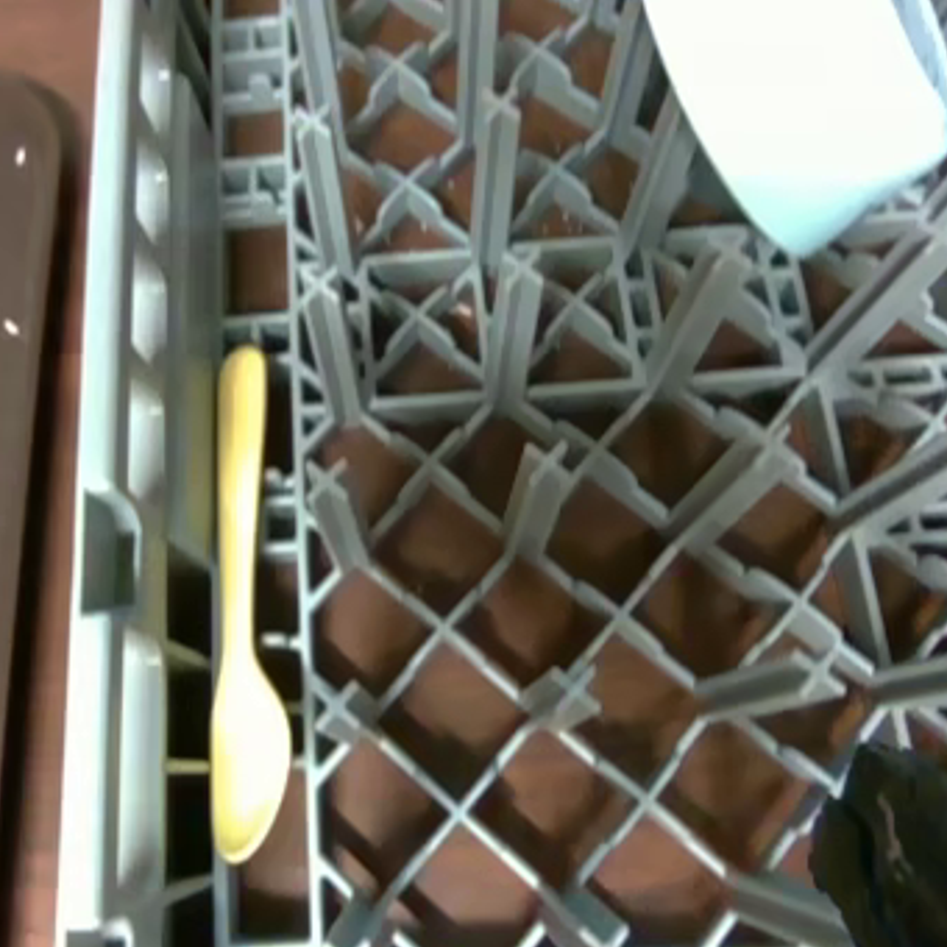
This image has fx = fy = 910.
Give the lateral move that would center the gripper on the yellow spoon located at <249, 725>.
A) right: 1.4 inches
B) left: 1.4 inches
B

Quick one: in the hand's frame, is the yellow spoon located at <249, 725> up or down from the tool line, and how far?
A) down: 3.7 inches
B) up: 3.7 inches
A

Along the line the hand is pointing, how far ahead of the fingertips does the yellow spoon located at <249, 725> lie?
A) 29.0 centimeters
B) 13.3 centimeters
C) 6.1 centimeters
B

